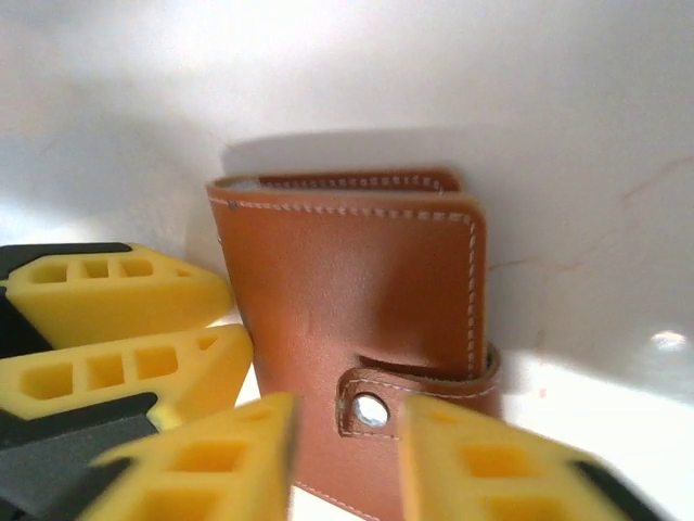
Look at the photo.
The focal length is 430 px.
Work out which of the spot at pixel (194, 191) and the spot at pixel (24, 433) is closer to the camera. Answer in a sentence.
Out of the spot at pixel (194, 191) and the spot at pixel (24, 433), closest to the camera is the spot at pixel (24, 433).

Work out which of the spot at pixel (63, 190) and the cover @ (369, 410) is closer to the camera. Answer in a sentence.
Out of the spot at pixel (63, 190) and the cover @ (369, 410), closest to the camera is the cover @ (369, 410).

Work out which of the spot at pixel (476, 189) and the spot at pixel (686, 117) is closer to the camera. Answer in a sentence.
Out of the spot at pixel (476, 189) and the spot at pixel (686, 117), closest to the camera is the spot at pixel (686, 117).

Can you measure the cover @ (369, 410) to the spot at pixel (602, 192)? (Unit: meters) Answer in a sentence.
From the cover @ (369, 410) to the spot at pixel (602, 192) it is 0.070 metres.

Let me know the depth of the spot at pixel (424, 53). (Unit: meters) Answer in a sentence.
The picture puts the spot at pixel (424, 53) at a depth of 0.087 metres.

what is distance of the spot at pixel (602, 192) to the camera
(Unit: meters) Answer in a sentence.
The picture puts the spot at pixel (602, 192) at a depth of 0.080 metres.

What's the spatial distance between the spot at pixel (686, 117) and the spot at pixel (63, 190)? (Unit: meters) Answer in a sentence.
From the spot at pixel (686, 117) to the spot at pixel (63, 190) it is 0.215 metres.

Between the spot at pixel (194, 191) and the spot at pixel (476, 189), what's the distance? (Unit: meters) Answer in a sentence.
From the spot at pixel (194, 191) to the spot at pixel (476, 189) it is 0.092 metres.

